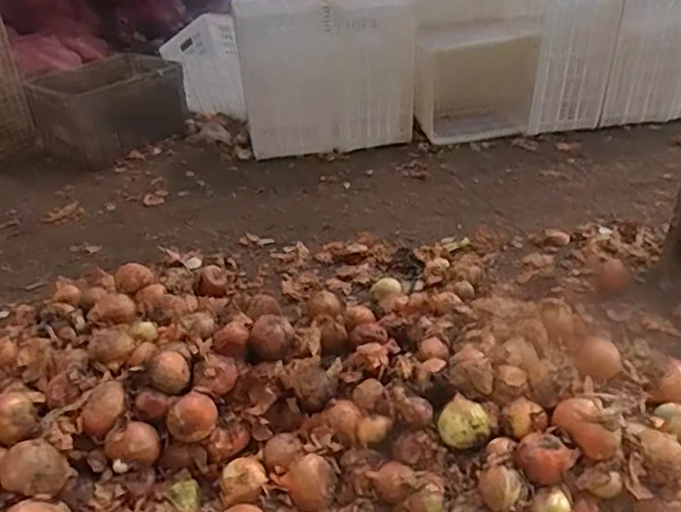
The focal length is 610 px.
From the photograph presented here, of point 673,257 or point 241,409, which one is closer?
point 241,409

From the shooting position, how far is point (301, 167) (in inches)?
101.47

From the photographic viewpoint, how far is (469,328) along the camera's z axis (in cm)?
120.3

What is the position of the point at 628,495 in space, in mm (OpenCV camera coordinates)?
(446, 372, 933)

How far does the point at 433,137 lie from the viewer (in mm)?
2733

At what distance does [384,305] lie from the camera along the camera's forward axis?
57.92 inches

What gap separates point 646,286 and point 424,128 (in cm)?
137.9

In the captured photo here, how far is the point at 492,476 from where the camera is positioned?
88.5 cm

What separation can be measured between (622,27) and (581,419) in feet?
6.98

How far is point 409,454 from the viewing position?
1001 mm

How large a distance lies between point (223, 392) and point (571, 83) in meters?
2.17

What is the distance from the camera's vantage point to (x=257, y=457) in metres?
1.04

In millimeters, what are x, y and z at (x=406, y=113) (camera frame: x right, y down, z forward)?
(275, -595, 2599)

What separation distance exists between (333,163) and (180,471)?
1.77m

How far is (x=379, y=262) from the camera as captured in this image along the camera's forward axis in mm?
1724

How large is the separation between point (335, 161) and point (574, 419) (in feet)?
6.14

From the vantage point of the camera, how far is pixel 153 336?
1238mm

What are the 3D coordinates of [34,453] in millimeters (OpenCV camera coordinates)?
(-481, 310, 930)

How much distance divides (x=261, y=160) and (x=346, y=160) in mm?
405

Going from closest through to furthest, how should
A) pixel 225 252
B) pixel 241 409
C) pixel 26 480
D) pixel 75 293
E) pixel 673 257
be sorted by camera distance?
pixel 26 480
pixel 241 409
pixel 75 293
pixel 673 257
pixel 225 252

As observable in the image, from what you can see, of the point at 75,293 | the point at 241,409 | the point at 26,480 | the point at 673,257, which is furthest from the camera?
the point at 673,257

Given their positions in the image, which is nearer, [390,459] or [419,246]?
[390,459]

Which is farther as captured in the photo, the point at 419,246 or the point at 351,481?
the point at 419,246
